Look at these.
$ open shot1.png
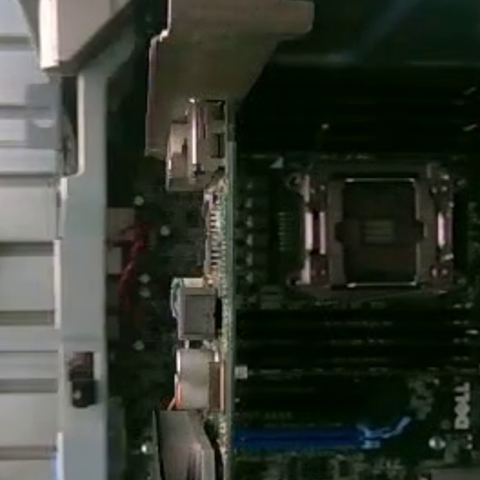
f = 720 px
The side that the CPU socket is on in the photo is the right.
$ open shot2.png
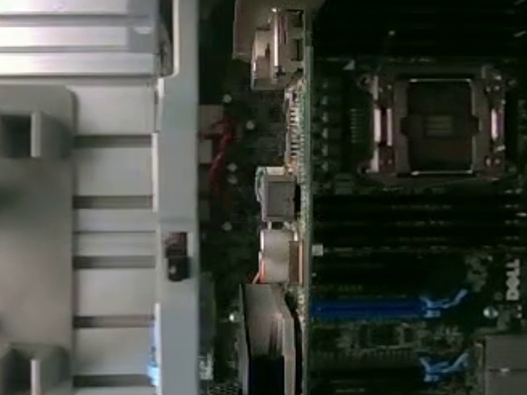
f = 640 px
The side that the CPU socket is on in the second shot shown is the right.
